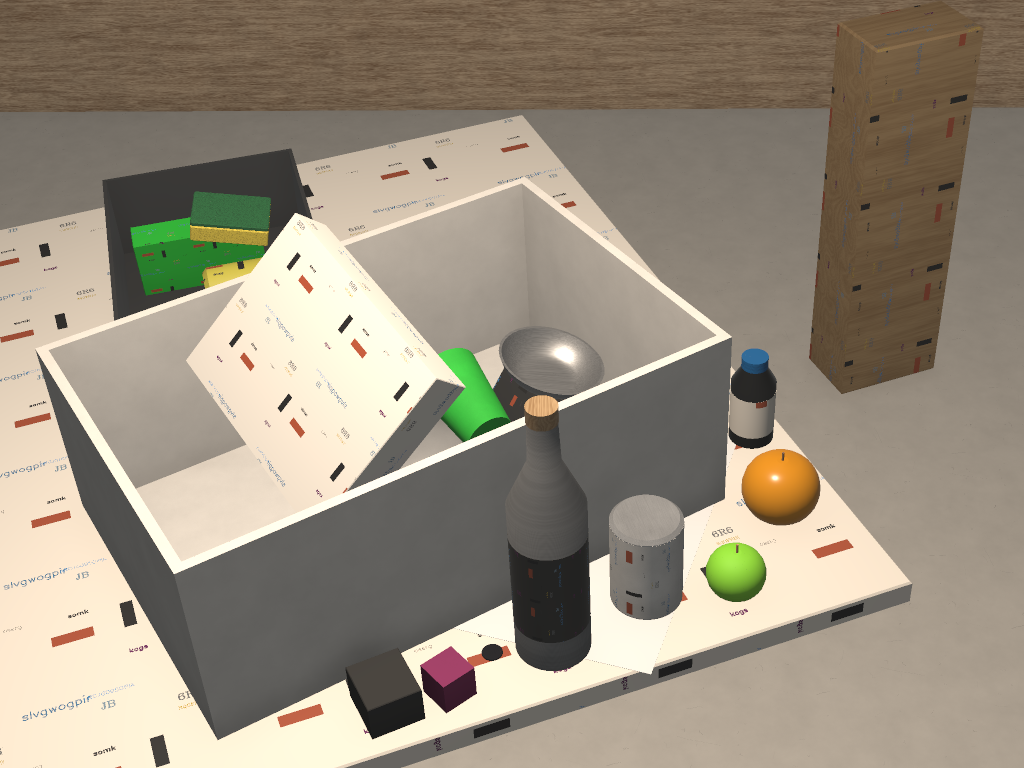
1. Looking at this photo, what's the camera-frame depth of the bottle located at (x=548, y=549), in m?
1.37
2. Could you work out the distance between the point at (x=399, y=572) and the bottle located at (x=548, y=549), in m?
0.16
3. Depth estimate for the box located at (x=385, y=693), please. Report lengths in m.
1.41
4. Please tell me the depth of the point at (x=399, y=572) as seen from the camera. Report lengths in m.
1.44
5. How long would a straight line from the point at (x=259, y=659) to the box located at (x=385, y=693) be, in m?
0.12
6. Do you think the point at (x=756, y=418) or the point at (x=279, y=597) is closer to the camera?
point at (x=279, y=597)
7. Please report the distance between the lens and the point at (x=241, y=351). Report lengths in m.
1.56
